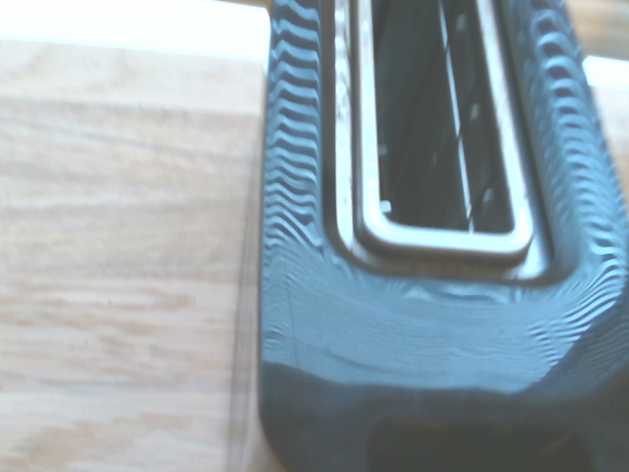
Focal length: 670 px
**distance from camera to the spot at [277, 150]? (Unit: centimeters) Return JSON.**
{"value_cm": 14.5}

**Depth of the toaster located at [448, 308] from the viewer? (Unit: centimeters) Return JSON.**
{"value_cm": 12.9}

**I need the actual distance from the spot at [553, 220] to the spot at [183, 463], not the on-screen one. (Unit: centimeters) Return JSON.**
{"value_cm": 16.4}

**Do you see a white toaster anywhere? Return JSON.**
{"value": false}

